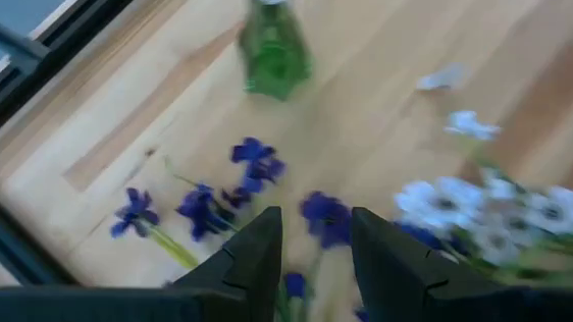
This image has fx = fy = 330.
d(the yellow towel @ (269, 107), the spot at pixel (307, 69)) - not visible
